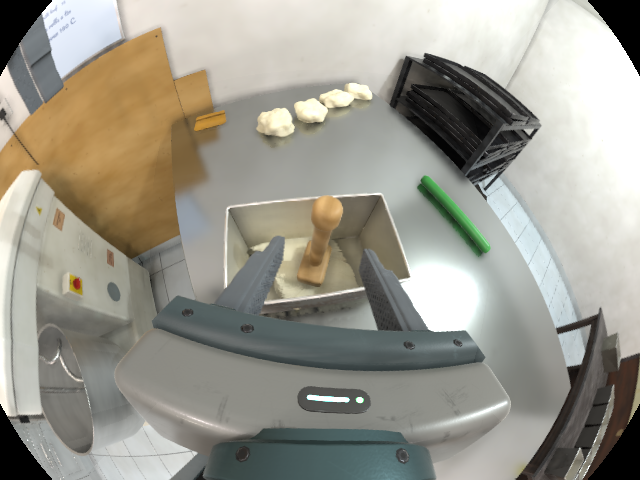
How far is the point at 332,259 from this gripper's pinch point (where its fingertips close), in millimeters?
229

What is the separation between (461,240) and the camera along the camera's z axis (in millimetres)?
526

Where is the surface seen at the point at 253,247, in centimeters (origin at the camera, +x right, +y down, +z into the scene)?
(-13.1, 1.5, 41.2)

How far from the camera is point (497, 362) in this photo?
37.0 centimetres

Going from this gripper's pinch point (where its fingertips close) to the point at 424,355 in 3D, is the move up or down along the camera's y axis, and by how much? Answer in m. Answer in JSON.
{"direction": "down", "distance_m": 0.028}

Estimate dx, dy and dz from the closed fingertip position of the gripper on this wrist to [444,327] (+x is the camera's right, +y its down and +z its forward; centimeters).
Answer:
(28.3, 18.7, 20.4)

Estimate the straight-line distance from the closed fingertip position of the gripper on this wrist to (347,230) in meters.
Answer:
0.261

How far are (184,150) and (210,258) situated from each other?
42.8 centimetres

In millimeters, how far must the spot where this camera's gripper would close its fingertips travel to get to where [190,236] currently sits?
396

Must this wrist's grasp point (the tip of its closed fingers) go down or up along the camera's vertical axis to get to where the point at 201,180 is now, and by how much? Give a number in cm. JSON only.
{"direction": "up", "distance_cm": 18.1}

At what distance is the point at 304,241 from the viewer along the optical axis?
1.470 ft

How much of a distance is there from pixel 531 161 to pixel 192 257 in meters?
3.242

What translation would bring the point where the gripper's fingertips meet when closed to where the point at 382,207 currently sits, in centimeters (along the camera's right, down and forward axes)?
(10.8, -7.1, 16.2)

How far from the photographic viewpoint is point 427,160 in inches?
26.26

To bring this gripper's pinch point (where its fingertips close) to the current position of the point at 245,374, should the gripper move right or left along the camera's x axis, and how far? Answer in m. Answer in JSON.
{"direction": "left", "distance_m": 0.023}

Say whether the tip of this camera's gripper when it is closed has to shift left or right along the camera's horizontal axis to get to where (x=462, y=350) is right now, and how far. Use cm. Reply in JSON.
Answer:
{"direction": "right", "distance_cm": 5.4}

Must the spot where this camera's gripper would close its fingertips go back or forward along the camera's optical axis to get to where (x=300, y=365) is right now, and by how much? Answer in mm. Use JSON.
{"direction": "back", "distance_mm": 150}

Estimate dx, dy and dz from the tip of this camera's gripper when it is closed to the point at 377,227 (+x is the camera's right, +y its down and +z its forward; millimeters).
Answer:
(105, -37, 189)

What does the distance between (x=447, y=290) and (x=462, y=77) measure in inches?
41.04

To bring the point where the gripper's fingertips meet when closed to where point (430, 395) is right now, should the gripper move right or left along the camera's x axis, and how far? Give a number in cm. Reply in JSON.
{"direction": "right", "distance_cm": 2.9}
